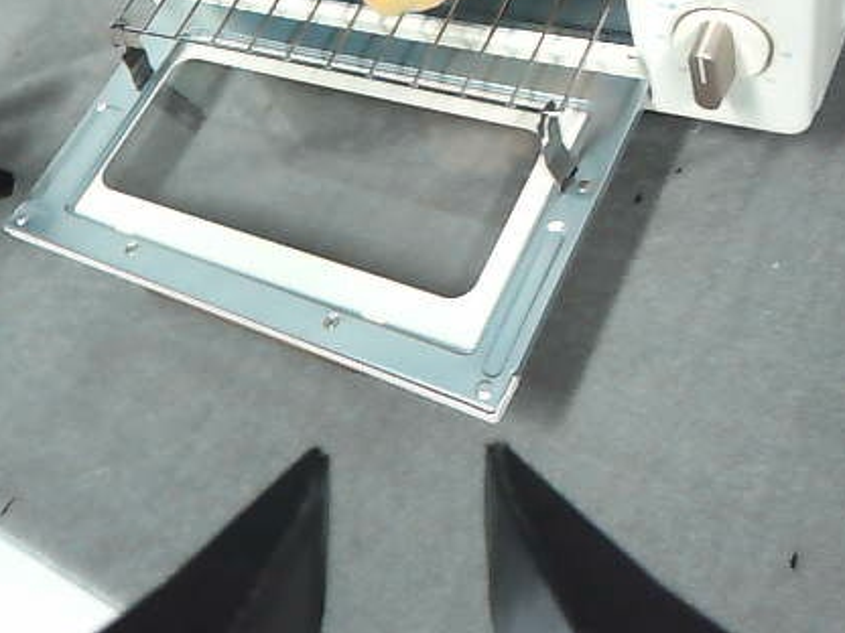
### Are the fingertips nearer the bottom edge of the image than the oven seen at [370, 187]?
Yes.

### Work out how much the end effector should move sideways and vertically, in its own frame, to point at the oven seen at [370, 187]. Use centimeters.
In the tool frame, pointing the fingers straight at the oven seen at [370, 187] calls for a shift of 1.6 centimeters left and 6.4 centimeters down.

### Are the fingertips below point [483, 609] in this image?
No.

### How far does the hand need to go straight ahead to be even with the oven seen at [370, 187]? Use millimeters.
The fingertips would draw even with the oven seen at [370, 187] after a forward move of 345 millimeters.

